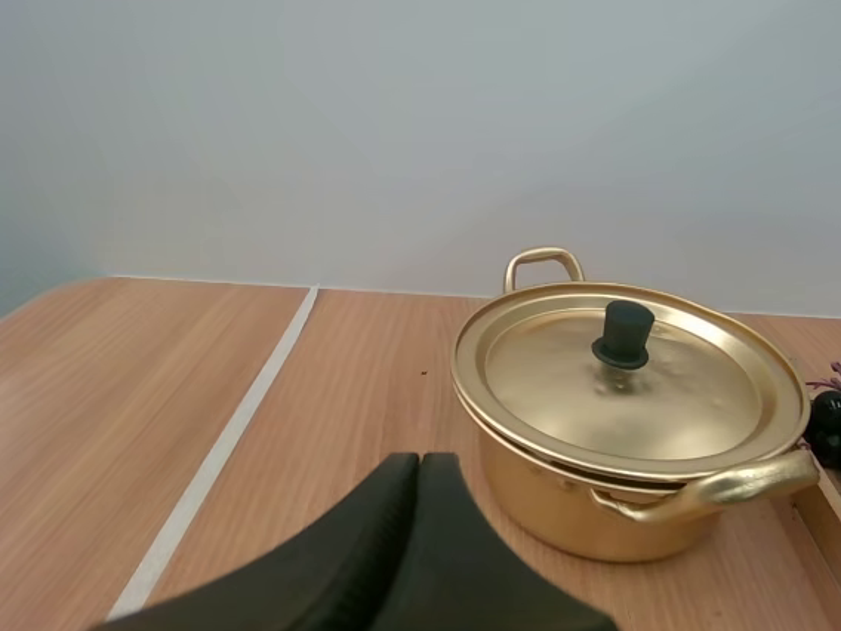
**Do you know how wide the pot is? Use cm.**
The real width of the pot is roughly 15.6 cm.

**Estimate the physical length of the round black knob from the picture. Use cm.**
Judging from the image, the round black knob is about 3.2 cm long.

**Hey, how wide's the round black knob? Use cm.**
The width of the round black knob is 2.1 cm.

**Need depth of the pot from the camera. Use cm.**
In this image, the depth of the pot is roughly 25.1 cm.

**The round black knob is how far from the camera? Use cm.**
The image puts the round black knob at a depth of 26.8 cm.

